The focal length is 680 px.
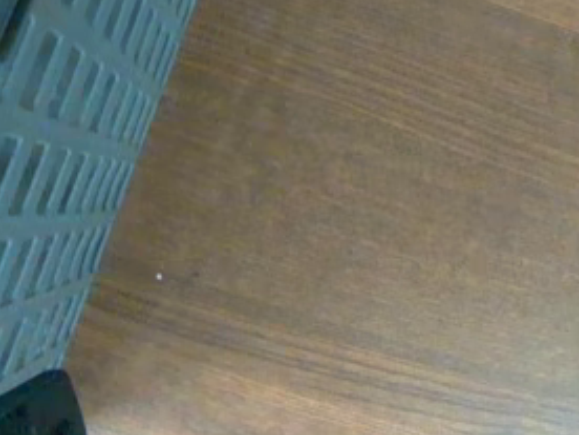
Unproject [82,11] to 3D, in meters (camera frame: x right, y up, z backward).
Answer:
(-0.069, 0.071, -0.245)

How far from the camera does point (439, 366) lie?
433mm

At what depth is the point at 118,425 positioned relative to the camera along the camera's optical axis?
1.489 feet

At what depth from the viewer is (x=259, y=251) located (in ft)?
1.47

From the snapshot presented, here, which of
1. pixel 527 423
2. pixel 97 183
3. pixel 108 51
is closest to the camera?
pixel 108 51

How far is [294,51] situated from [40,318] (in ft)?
0.72

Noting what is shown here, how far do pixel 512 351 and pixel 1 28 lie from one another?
13.87 inches

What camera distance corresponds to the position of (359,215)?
44.1cm

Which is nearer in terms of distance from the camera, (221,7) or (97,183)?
(97,183)

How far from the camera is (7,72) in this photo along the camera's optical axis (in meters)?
0.19

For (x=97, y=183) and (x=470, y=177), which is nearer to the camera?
(x=97, y=183)

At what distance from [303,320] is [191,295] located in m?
0.07

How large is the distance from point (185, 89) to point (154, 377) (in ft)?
0.59

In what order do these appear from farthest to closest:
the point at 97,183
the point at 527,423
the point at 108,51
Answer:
the point at 527,423 → the point at 97,183 → the point at 108,51

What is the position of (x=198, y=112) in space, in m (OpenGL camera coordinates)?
(-0.056, 0.068, -0.454)

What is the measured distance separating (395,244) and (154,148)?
0.544 feet

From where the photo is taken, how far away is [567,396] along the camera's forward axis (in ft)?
1.39

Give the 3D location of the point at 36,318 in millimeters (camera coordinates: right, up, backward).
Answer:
(-111, -44, -338)

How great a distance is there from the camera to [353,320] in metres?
0.44

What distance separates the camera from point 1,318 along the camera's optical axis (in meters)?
0.28

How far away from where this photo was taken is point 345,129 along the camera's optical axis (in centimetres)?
44.4

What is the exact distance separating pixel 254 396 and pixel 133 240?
0.12 m

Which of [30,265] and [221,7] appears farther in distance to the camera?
[221,7]
